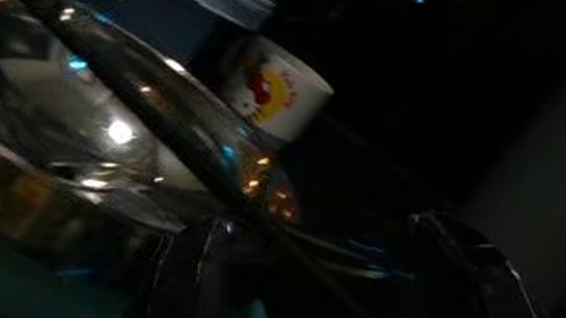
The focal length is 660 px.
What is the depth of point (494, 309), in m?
0.078
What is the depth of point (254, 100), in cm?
56.5
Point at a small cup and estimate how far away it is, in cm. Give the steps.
Pixel: (274, 90)
Opposite edges: (237, 59), (309, 119)
Size in pixels = √((309 − 237)² + (119 − 59)²) = 94 px
True size ≈ 8.2 cm
Distance = focal length × true size / size in pixels = 660 × 8.2 / 94 = 57.6 cm
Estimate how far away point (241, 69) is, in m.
0.574
